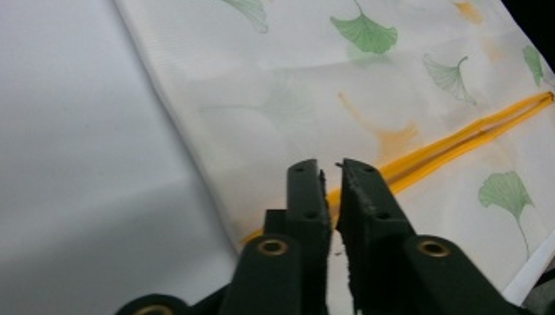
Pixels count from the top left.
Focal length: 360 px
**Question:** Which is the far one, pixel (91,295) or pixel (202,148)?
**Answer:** Pixel (202,148)

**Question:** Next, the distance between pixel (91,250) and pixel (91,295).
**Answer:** About 1.4cm

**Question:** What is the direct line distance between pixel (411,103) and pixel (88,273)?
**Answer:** About 19.7cm

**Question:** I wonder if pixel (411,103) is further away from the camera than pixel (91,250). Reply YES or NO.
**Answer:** YES

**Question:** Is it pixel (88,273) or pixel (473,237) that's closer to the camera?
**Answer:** Pixel (88,273)

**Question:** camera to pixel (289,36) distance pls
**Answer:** About 20.2cm

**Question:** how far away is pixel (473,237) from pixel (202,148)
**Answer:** About 15.8cm

